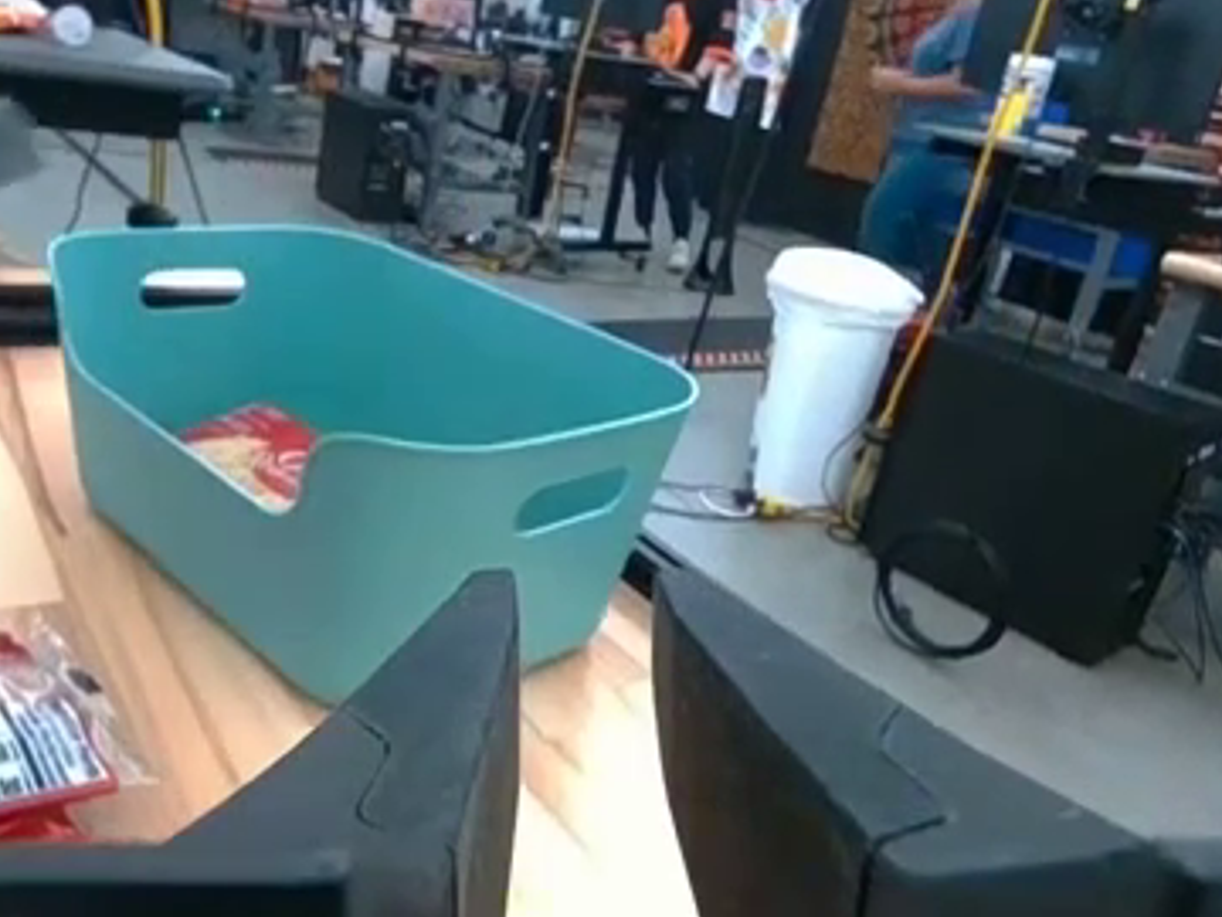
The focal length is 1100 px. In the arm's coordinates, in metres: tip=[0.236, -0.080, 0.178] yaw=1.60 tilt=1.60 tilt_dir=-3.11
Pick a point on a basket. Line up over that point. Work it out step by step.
Basket: at (429, 483)
Going straight down, the gripper lands: below the image
Error right in the image ≈ -0.017 m
Error up in the image ≈ 0.237 m
Image right, in the arm's axes = (cos(yaw), sin(yaw)) = (cos(1.60), sin(1.60)) = (-0.029, 1.000)
Image up, in the arm's axes = (-sin(yaw), cos(yaw)) = (-1.000, -0.029)
Move = error right × image right + error up × image up = -0.017 × (-0.029, 1.000) + 0.237 × (-1.000, -0.029) = (-0.237, -0.024) m
Goal = tip + move = (0.236, -0.080) + (-0.237, -0.024) = (-0.001, -0.104) m
Length of the move = √((-0.237)² + (-0.024)²) = 0.238 m
Lined up before the move (within 0.02 m)? 0.238 ≥ 0.02, so no
